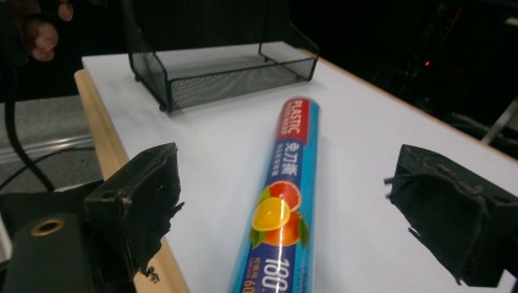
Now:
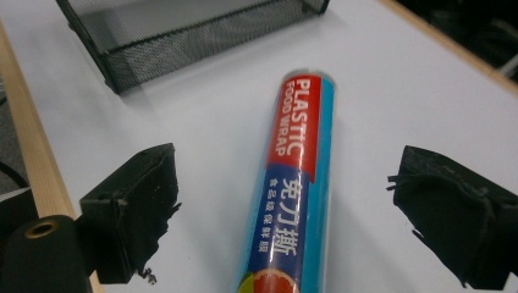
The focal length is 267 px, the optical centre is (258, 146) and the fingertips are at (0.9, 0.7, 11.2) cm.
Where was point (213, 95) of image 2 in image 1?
[233, 119]
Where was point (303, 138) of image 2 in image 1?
[299, 125]
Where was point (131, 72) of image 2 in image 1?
[178, 99]
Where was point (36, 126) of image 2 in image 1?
[110, 128]
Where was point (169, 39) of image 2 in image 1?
[207, 79]
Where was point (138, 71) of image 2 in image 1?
[182, 99]
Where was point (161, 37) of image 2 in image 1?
[203, 76]
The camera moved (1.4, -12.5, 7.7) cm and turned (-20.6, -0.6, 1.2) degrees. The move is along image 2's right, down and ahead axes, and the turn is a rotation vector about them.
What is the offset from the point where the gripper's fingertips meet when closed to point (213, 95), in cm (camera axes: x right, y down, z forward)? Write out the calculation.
In image 1: (233, 119)
Lens distortion: small
Corrected for the turn = (233, 119) rotated by (20.6, 0.6, -1.2) degrees = (232, 14)
Shift in y = 14 − 95 = -81 px
Pixels from centre = 14 − 146 = -132 px
Depth = (focal length × move down − pixels from centre × move ahead) ÷ shift = (267 × (-12.5) − (-132) × 7.7) ÷ (-81) = (-3337.5 − (-1016.4)) ÷ (-81) = -2321.1 ÷ (-81) = 28.7 cm
Right of the camera = (x − centre x) × depth ÷ focal length = (213 − 258) × 28.7 ÷ 267 = -4.8 cm
Down from the camera = (y − centre y) × depth ÷ focal length = (95 − 146) × 28.7 ÷ 267 = -5.5 cm
Offset = (right, down, depth) − fingertips = (-4.8, -5.5, 28.7) − (0.9, 0.7, 11.2) = (-5.7, -6.2, 17.5) cm
Between the fingers? no
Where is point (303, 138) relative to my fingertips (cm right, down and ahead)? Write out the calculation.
In image 1: (299, 125)
Lens distortion: small
Corrected for the turn = (299, 125) rotated by (20.6, 0.6, -1.2) degrees = (305, 20)
Shift in y = 20 − 138 = -118 px
Pixels from centre = 20 − 146 = -126 px
Depth = (focal length × move down − pixels from centre × move ahead) ÷ shift = (267 × (-12.5) − (-126) × 7.7) ÷ (-118) = (-3337.5 − (-970.2)) ÷ (-118) = -2367.3 ÷ (-118) = 20.1 cm
Right of the camera = (x − centre x) × depth ÷ focal length = (303 − 258) × 20.1 ÷ 267 = 3.4 cm
Down from the camera = (y − centre y) × depth ÷ focal length = (138 − 146) × 20.1 ÷ 267 = -0.6 cm
Offset = (right, down, depth) − fingertips = (3.4, -0.6, 20.1) − (0.9, 0.7, 11.2) = (2.5, -1.3, 8.9) cm
Between the fingers? no
